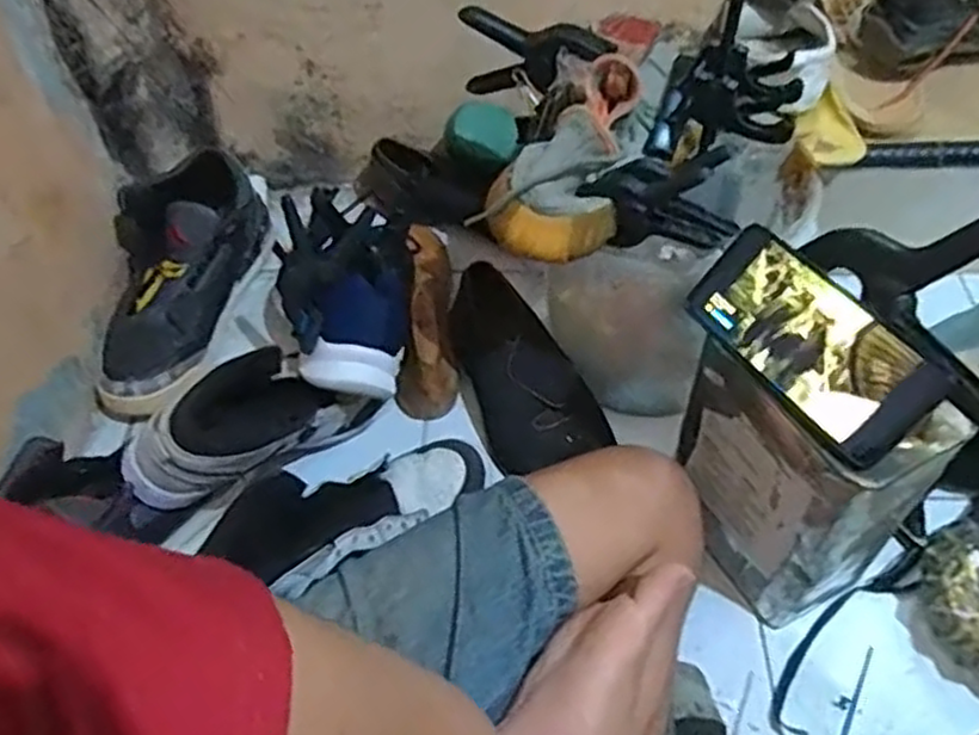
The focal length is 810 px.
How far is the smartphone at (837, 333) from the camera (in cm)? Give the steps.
Edge pixels: (725, 251), (910, 431)
Actual size parallel to the image plane ≈ 17.0 cm
Size in pixels = sqrt((910 - 725)^2 + (431 - 251)^2) = 258 px
Distance = focal length * actual size / size in pixels = 810 * 17.0 / 258 = 53.4 cm
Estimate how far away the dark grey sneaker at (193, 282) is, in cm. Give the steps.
Edge pixels: (185, 159), (155, 410)
Actual size parallel to the image plane ≈ 27.2 cm
Size in pixels = sqrt((185 - 155)^2 + (410 - 159)^2) = 253 px
Distance = focal length * actual size / size in pixels = 810 * 27.2 / 253 = 87.1 cm
